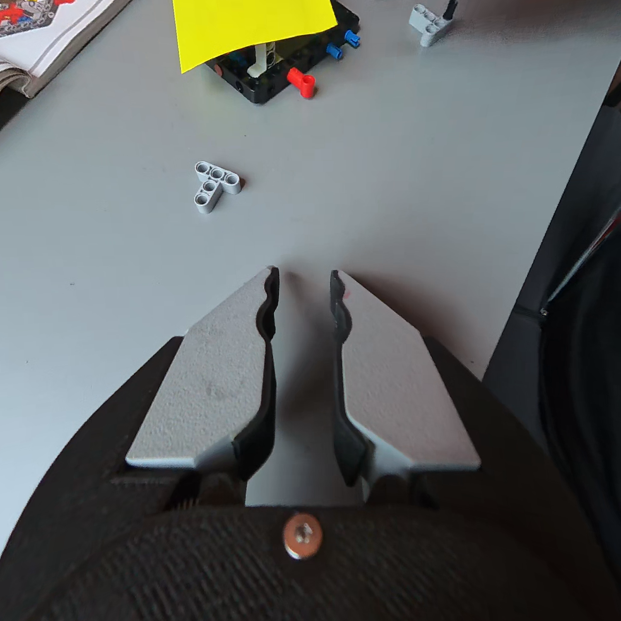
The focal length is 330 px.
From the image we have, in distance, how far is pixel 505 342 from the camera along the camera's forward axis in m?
0.27

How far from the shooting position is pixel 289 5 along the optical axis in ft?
0.52

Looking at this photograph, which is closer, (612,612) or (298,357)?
(612,612)

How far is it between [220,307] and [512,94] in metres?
0.22

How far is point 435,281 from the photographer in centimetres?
16.5

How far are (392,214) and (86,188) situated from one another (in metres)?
0.15

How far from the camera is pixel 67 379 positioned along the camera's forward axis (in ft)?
0.46

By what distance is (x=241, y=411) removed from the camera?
74mm

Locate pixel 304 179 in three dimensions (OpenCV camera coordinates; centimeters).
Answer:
(-0.3, -6.9, 17.4)

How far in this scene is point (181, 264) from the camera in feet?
0.52

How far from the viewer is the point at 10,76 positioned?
16.2 cm

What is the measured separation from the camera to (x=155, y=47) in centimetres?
19.0

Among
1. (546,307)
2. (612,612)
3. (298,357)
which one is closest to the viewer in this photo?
(612,612)

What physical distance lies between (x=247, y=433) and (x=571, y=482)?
25.4cm

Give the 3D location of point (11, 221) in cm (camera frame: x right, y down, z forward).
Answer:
(-14.3, -4.3, 15.7)

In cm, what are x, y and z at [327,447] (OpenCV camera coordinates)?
(0.7, 5.8, 14.2)

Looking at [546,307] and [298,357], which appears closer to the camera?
[298,357]

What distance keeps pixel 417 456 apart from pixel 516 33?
0.28m

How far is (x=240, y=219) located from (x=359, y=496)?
0.14 m

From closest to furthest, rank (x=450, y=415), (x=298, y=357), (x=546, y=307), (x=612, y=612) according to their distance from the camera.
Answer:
(x=612, y=612) < (x=450, y=415) < (x=298, y=357) < (x=546, y=307)

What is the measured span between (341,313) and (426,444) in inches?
1.90

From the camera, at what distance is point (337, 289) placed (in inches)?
4.80

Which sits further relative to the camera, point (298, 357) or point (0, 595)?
point (298, 357)
